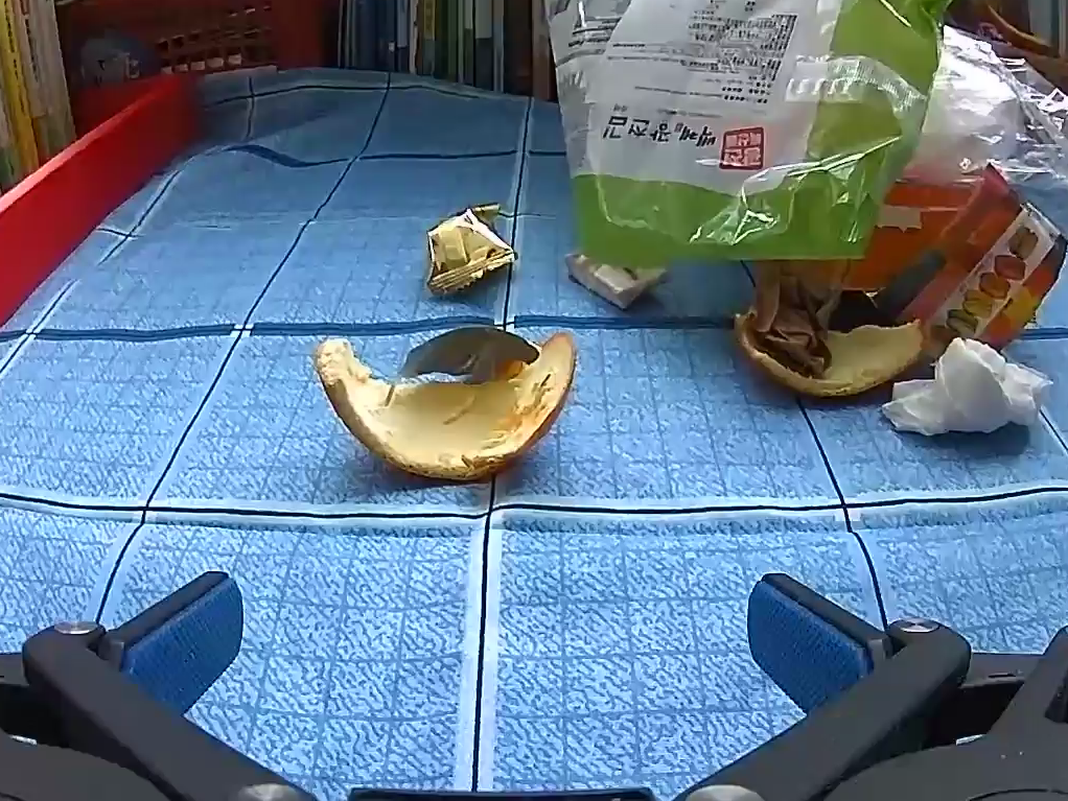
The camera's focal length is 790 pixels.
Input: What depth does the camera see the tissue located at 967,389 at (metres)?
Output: 0.238m
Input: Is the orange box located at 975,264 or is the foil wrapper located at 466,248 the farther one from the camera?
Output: The foil wrapper
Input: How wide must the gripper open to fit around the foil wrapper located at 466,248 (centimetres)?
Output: 3.3cm
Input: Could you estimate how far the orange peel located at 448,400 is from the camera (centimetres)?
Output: 25.8cm
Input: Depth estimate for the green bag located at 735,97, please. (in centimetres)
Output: 30.3cm
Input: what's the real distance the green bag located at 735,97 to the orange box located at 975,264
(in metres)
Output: 0.121m
